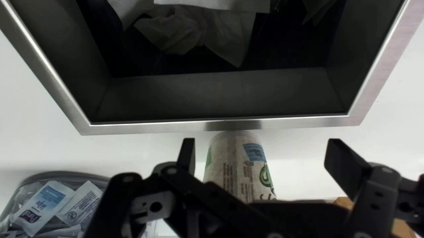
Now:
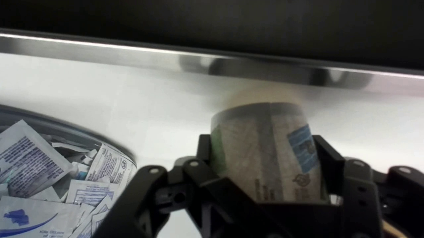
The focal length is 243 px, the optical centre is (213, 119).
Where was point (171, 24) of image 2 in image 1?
[178, 110]
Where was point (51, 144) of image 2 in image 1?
hidden
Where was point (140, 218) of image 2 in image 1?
on the gripper
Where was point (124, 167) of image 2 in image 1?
hidden
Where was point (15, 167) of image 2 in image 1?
[85, 212]
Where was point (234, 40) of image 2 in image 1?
[209, 112]
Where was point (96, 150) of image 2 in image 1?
hidden
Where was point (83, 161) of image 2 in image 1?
hidden
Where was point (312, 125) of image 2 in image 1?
[267, 153]
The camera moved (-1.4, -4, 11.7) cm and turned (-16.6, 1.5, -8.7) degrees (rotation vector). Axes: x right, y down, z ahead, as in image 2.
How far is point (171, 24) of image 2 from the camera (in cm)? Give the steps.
In image 1: (178, 110)
Lens distortion: small
Corrected for the turn = (178, 110) rotated by (16.6, -1.5, 8.7) degrees = (177, 31)
Parallax in y = 31 - 24 = 7 px, too small to triangulate
Depth ≈ 12.2 cm
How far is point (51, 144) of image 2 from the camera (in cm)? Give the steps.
In image 1: hidden, so can't triangulate
Depth ≈ 21.7 cm
